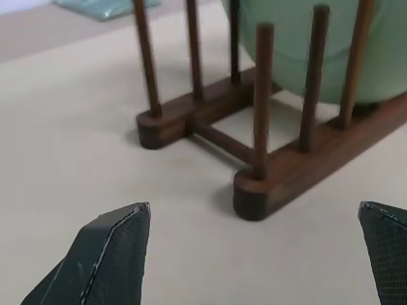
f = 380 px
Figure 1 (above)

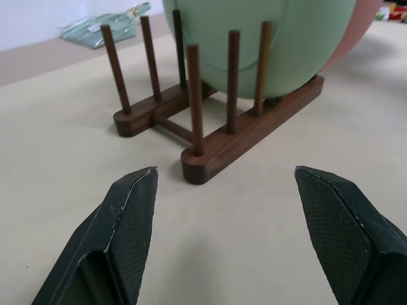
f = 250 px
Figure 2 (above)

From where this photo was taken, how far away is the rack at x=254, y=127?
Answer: ~22.4 cm
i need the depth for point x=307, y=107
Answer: ~27.8 cm
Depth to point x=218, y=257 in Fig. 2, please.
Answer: ~14.0 cm
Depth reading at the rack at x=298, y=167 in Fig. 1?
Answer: ~21.2 cm
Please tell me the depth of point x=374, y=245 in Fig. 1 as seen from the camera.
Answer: ~9.4 cm
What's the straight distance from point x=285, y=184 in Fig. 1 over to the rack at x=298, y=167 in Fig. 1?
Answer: ~1.5 cm
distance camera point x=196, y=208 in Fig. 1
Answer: ~21.0 cm
